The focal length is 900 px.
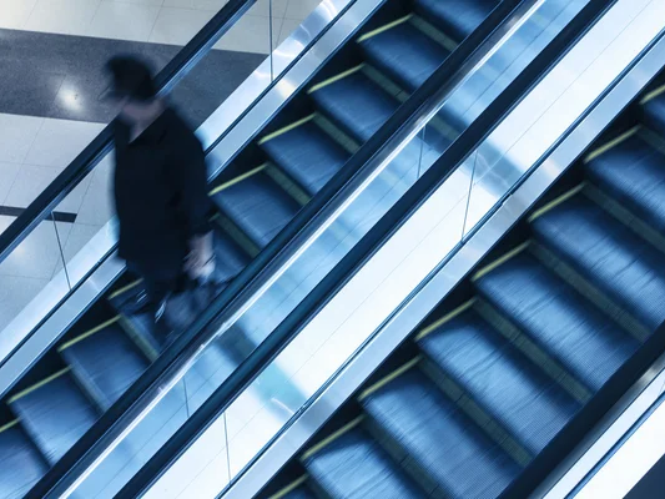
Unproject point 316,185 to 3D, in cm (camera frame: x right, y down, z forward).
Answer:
(-9, -35, 496)

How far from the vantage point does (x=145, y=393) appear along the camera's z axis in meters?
3.46

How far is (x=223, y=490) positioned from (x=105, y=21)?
17.1 feet

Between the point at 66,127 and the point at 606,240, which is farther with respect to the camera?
the point at 66,127

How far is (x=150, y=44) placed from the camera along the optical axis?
7.67 m

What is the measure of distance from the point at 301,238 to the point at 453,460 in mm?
1148

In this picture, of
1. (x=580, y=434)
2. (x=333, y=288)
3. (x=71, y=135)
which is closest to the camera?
(x=580, y=434)

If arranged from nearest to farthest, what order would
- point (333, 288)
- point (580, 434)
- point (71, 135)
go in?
point (580, 434) < point (333, 288) < point (71, 135)

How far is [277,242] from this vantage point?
378cm

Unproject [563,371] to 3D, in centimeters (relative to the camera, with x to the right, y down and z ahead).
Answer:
(100, 53, 387)

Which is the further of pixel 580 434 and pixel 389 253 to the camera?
pixel 389 253

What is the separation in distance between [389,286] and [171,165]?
1091 mm

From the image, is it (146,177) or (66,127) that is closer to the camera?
(146,177)

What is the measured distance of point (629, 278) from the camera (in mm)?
3881

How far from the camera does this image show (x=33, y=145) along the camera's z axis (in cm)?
686

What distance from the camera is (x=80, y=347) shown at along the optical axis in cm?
498

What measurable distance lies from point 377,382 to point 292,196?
4.60 feet

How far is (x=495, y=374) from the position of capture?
155 inches

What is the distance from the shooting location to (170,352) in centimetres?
351

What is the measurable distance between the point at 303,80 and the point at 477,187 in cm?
172

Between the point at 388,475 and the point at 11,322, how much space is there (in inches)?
95.1

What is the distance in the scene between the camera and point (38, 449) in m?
4.78

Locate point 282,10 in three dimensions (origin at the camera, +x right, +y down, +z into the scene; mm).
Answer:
(-321, -1538, 5808)
